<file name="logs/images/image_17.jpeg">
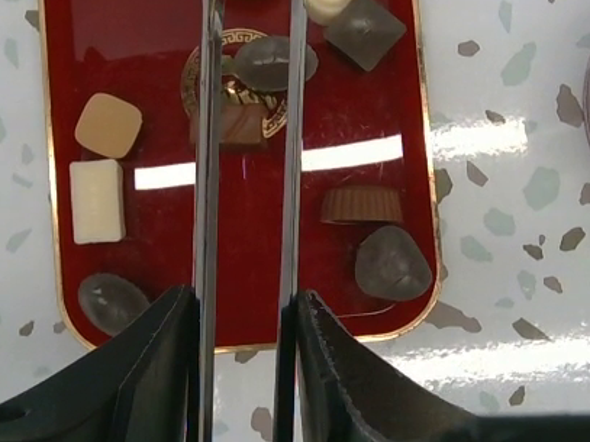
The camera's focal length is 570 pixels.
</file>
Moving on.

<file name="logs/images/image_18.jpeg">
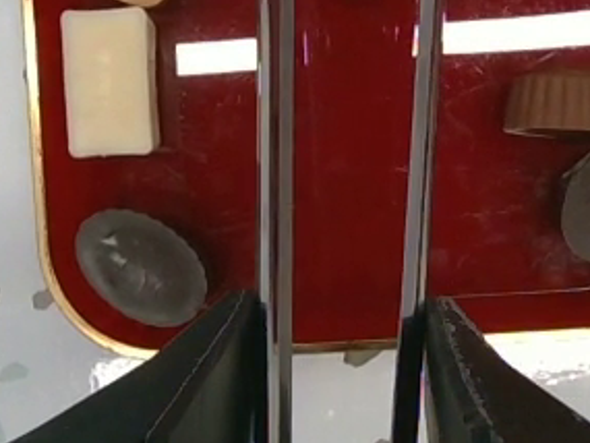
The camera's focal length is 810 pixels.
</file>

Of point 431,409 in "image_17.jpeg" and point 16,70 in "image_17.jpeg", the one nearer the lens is point 431,409 in "image_17.jpeg".
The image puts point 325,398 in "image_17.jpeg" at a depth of 81 millimeters.
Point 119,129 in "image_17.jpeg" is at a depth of 251 millimeters.
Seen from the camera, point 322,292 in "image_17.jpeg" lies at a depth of 263 millimeters.
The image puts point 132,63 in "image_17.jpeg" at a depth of 262 millimeters.
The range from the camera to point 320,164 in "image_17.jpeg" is 264 millimeters.
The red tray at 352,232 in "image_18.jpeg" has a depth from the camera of 219 millimeters.
